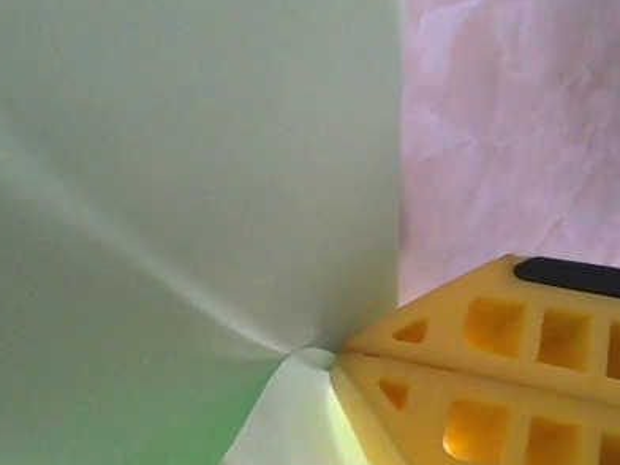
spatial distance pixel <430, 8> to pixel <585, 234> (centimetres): 11.2
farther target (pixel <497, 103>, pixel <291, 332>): pixel <497, 103>
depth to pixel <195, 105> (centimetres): 9.0
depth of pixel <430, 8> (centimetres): 12.0
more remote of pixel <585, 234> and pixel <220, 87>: pixel <585, 234>
